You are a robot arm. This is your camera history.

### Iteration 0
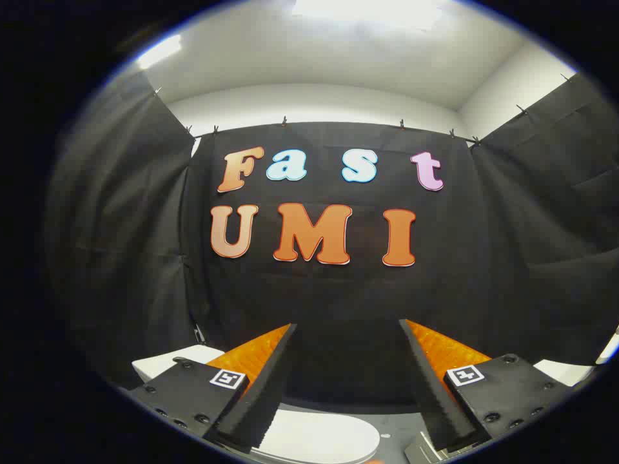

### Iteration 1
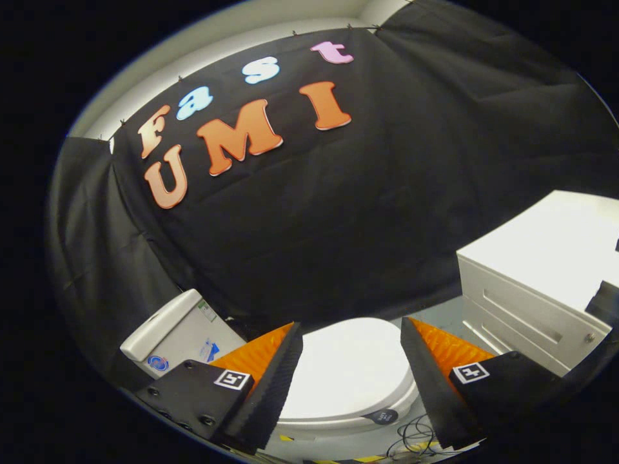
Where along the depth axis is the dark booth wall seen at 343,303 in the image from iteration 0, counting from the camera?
97.9 cm
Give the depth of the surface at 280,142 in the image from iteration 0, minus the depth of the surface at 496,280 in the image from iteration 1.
113.8 cm
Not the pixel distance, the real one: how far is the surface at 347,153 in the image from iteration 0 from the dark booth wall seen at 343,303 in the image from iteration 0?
102.1 cm
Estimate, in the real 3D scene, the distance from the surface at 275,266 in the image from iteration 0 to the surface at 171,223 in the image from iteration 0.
81.7 cm
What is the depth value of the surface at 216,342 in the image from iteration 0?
113.9 cm
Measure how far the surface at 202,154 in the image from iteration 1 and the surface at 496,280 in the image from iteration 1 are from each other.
125.2 cm
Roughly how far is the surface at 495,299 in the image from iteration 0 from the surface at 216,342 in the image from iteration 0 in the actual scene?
173.9 cm
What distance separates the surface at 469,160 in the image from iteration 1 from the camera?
75.7 cm
